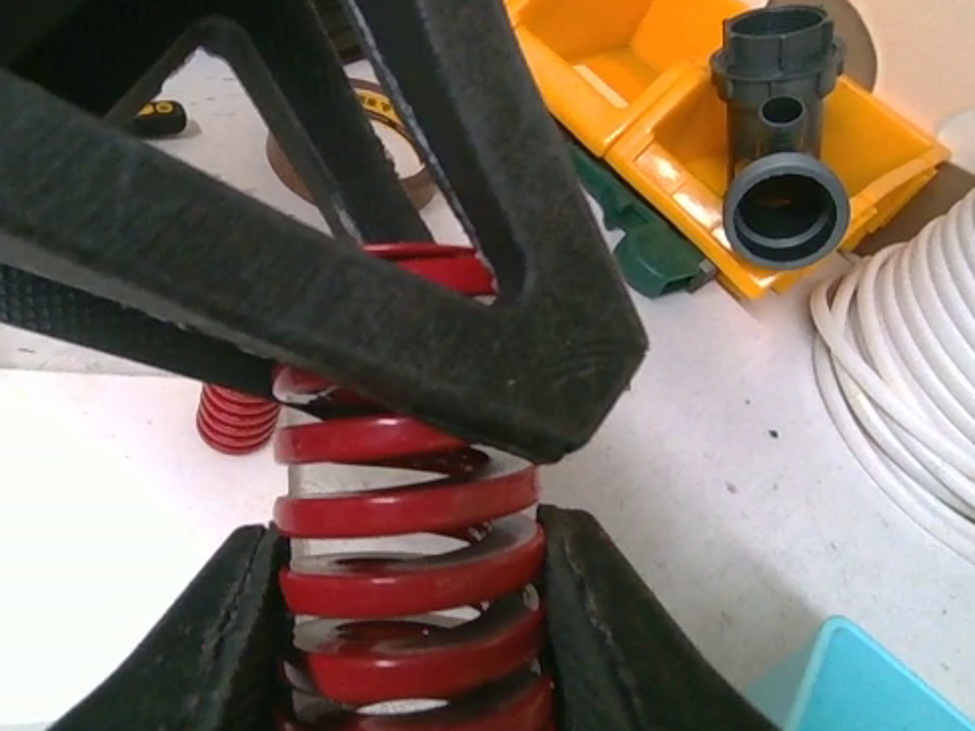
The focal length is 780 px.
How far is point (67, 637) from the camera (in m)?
0.240
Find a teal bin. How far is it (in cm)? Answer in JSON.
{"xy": [841, 695], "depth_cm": 25.0}
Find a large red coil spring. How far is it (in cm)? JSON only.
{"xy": [441, 631], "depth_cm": 8.0}
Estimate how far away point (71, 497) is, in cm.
27.0
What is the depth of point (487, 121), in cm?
7.3
